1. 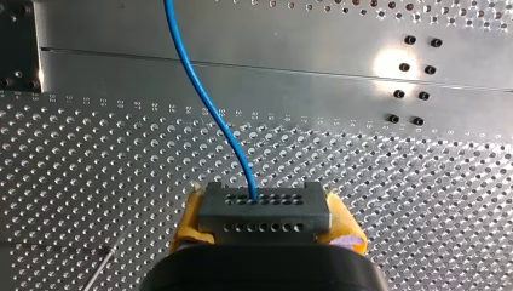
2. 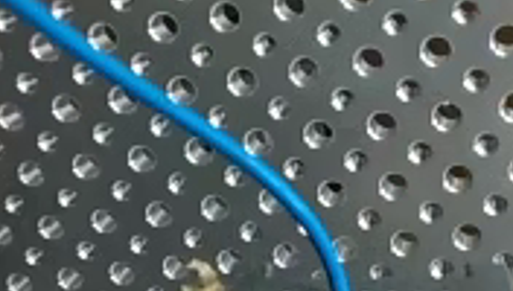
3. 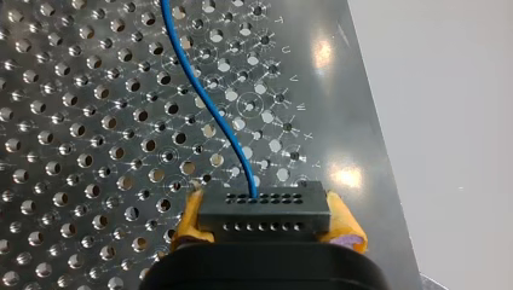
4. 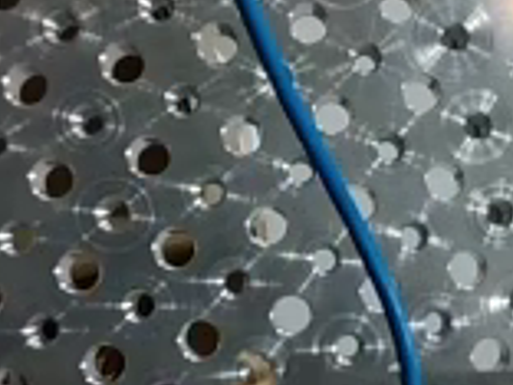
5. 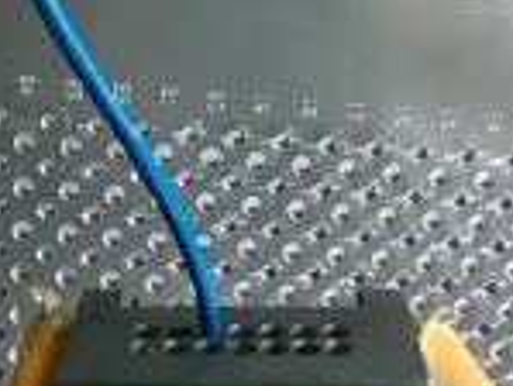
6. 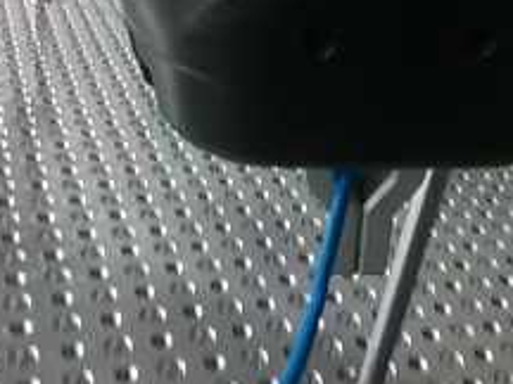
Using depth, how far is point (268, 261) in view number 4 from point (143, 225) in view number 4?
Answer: 0.027m
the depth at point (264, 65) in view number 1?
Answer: 0.420m
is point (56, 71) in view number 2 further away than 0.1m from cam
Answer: Yes
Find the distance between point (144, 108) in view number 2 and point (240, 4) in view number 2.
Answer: 0.048m
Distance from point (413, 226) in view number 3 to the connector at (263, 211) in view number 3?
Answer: 0.181m
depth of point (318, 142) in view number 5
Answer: 0.446m
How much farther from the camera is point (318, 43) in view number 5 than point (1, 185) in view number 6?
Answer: 0.113m
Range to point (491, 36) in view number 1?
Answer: 0.412m
